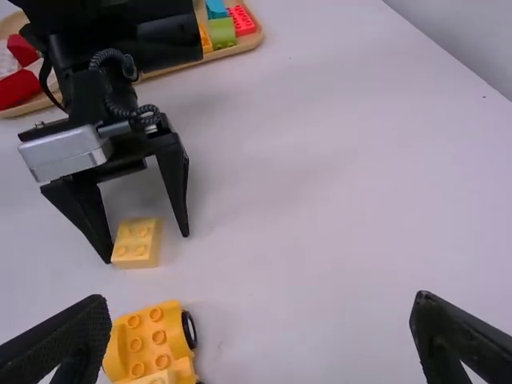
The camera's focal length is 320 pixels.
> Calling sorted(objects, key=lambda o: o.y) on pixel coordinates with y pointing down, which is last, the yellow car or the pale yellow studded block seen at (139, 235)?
the yellow car
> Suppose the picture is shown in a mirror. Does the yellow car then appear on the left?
no
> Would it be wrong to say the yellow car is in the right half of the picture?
yes
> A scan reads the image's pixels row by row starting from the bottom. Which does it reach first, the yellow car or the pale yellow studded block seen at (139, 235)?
the yellow car
